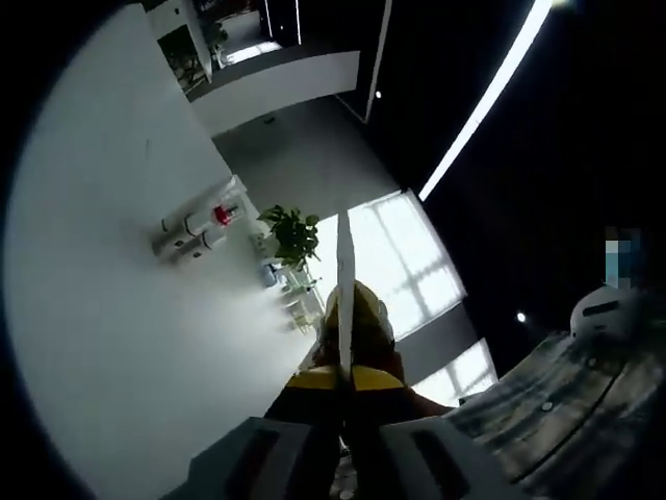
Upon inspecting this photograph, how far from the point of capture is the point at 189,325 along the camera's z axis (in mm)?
291

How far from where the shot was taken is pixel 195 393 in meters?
0.217

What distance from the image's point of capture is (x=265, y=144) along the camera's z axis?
2.763 metres

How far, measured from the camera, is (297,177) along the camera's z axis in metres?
2.719

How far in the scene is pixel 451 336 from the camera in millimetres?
2532

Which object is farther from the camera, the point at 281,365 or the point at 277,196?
the point at 277,196

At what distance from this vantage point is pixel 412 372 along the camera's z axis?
240.5 centimetres

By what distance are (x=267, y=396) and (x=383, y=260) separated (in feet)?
7.758

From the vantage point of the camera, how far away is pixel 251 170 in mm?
2674

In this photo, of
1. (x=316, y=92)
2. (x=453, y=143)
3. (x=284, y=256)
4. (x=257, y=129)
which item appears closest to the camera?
(x=284, y=256)

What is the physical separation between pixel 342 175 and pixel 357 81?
1.606 m

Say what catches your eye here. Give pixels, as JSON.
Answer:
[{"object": "white table", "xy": [104, 313]}]

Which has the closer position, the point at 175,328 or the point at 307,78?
the point at 175,328

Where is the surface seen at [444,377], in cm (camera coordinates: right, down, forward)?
(135.7, 151.0, 242.1)

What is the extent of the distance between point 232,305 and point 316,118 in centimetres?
344.4

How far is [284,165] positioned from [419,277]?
2344mm

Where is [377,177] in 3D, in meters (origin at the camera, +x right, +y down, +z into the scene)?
(0.474, -1.189, 2.848)

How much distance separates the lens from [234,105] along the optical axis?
184.9 cm
